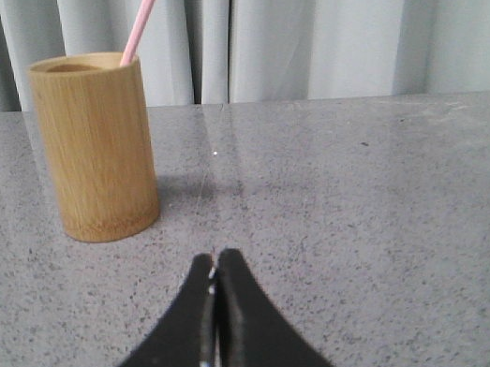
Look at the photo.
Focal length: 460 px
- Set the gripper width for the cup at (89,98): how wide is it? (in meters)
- That'd be about 0.074 m.
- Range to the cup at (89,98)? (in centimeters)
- Maybe 30.5 cm.
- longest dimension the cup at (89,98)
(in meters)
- That's around 0.149 m.
